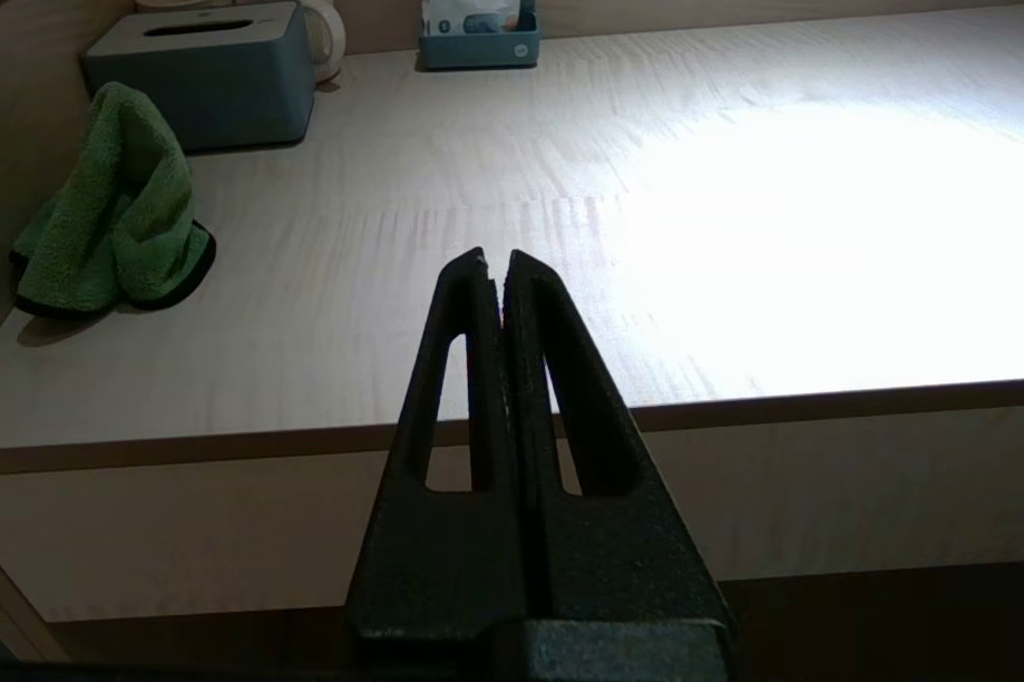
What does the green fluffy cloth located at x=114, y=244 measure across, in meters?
approx. 0.096 meters

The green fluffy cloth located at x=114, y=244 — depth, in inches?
approx. 17.2 inches

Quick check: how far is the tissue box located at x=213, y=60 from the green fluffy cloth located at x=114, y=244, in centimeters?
approx. 19.0 centimeters

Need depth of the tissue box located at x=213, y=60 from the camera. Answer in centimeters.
approx. 55.0 centimeters

